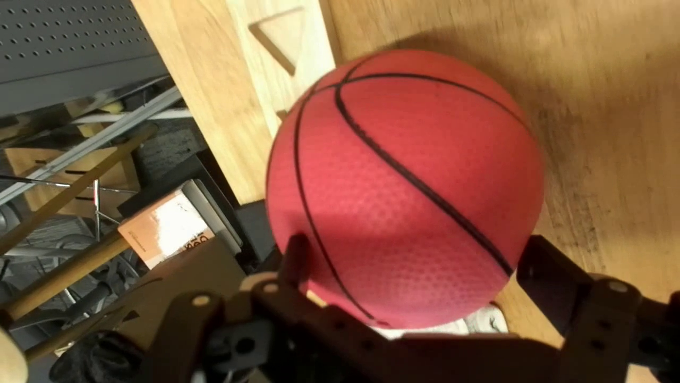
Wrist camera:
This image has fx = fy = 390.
**depth from camera for point (544, 88)
A: 0.095 m
B: 0.192 m**
B

**How long would a straight line from point (136, 274) to point (34, 135) be?
A: 0.285 m
B: 0.610 m**
B

**I want the one farther from the camera, point (370, 42) or point (136, 274).
A: point (370, 42)
B: point (136, 274)**
B

**Of point (566, 296) and point (26, 329), which sits deeper in the scene?
A: point (566, 296)
B: point (26, 329)**
B

**Point (328, 91) or point (34, 135): which one is nearer the camera?
A: point (34, 135)
B: point (328, 91)**
B

